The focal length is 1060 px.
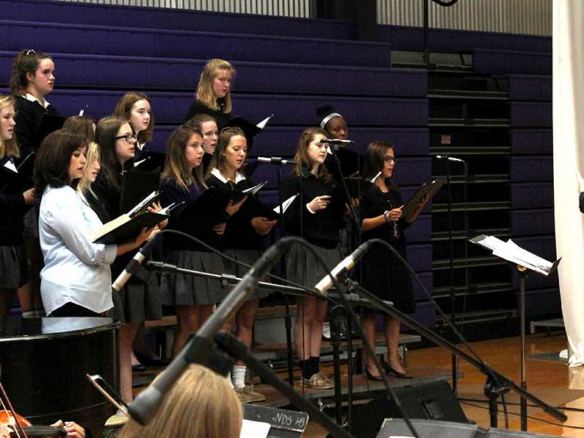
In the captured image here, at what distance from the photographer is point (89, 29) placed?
7.68m

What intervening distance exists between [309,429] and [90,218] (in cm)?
193

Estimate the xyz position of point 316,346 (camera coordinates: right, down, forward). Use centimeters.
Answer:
(15, 78, 652)

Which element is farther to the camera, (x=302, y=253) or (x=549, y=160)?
(x=549, y=160)

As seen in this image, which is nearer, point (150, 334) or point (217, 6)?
point (150, 334)

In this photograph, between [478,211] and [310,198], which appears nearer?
[310,198]

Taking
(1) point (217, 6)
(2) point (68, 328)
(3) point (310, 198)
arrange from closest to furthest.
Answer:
(2) point (68, 328)
(3) point (310, 198)
(1) point (217, 6)

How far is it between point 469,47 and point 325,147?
420cm

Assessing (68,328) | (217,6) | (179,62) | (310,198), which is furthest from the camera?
(217,6)

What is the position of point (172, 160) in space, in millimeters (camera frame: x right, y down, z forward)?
(-663, -324, 5901)

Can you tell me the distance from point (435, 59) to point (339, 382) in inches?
240

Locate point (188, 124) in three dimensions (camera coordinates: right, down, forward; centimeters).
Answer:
(-58, -53, 592)

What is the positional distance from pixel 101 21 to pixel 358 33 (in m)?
2.42

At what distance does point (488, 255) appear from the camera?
9.62 meters

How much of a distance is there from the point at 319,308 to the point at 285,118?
222 centimetres

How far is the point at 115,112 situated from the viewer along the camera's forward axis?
608cm

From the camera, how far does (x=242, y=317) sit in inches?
238

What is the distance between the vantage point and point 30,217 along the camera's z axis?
18.7 ft

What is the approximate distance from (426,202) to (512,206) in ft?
11.2

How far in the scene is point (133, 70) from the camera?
7.60 meters

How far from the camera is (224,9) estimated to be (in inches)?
369

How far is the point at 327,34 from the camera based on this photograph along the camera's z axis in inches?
370

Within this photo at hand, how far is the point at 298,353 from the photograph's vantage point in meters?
6.55
